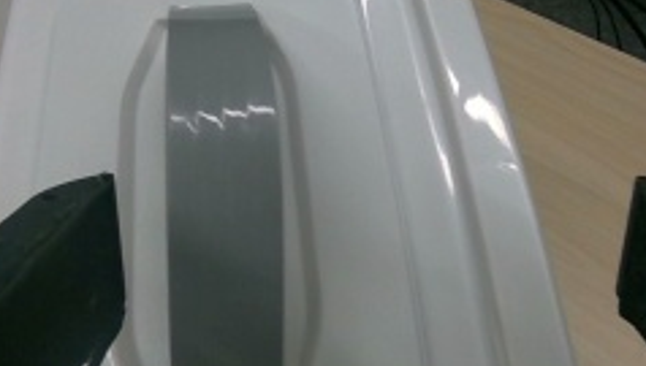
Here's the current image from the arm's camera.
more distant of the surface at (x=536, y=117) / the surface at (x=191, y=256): surface at (x=536, y=117)
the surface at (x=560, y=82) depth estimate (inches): 15
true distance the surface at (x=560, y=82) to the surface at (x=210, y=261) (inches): 13
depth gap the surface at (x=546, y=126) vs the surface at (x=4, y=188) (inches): 7
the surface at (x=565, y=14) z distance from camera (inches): 54
